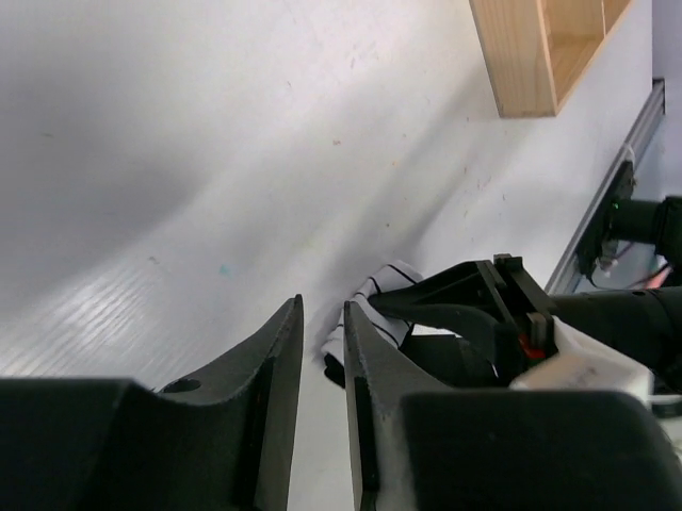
Which one is closer to the lens, the surface at (326, 368) or the surface at (648, 35), in this image?
a) the surface at (648, 35) b) the surface at (326, 368)

b) the surface at (326, 368)

How far from the camera would you say the surface at (254, 85) is?
a) 0.690 m b) 0.213 m c) 0.384 m

b) 0.213 m

Which one is more in the foreground, the surface at (589, 303) or the surface at (274, 352)?
a) the surface at (589, 303) b) the surface at (274, 352)

b) the surface at (274, 352)

Report the depth difference of the surface at (337, 322) with respect to the surface at (285, 391).
a) 0.196 m b) 0.113 m

a) 0.196 m

